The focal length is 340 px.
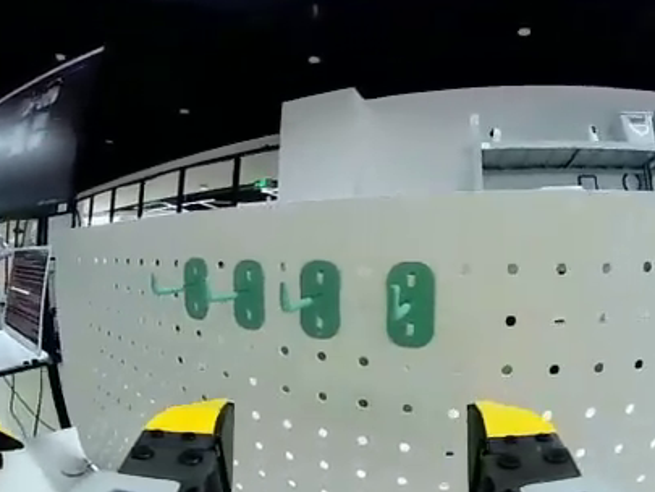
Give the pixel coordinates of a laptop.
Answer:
[2,334]

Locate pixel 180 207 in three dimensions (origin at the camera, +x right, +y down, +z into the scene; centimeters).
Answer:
(-202.8, -52.0, 439.2)

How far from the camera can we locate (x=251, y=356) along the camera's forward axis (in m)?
0.21

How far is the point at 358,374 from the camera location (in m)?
0.18

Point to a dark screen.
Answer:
[34,148]

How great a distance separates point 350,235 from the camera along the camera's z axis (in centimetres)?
18.8

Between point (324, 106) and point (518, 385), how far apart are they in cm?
305.0

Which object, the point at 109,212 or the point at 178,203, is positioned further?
the point at 109,212

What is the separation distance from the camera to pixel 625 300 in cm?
12.2

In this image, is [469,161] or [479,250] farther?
[469,161]

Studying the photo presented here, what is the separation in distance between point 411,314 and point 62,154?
689mm

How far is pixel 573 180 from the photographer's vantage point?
2052mm

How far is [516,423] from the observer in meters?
0.08

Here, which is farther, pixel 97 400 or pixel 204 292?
pixel 97 400

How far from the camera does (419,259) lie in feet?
0.56

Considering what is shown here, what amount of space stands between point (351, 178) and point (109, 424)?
256.1 centimetres

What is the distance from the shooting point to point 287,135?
3.00m

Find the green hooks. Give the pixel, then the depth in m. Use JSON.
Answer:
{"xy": [319, 298], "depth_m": 0.195}

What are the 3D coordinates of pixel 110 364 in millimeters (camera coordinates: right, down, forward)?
(-238, 129, 303)

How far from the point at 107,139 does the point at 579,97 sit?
205.56 inches

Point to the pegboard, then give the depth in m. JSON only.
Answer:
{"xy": [568, 382], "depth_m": 0.133}
